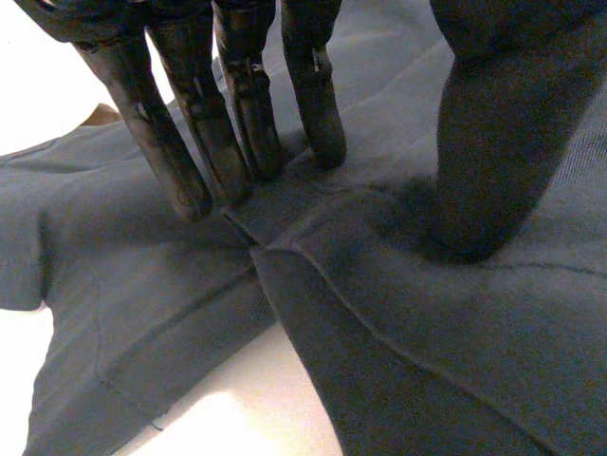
- Is point (2, 123) less than 50 cm from the camera? Reply YES or NO.
- YES
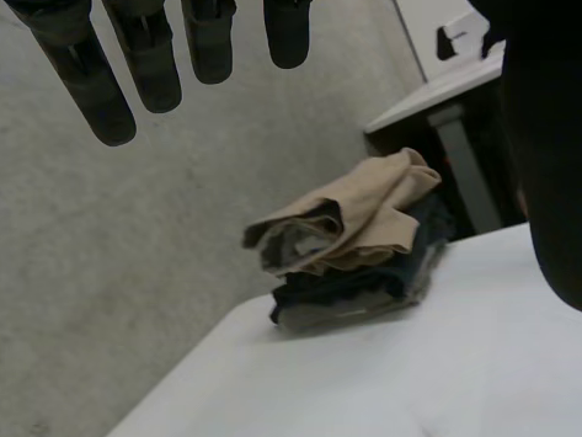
- Is point (148, 201) less than 160 cm from the camera? Reply YES or NO.
- YES
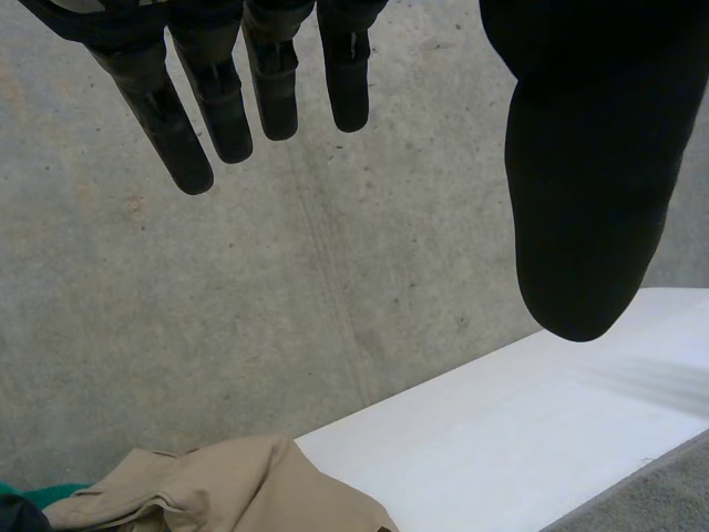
- Is point (324, 313) less than 120 cm from the camera? Reply YES or NO.
- YES
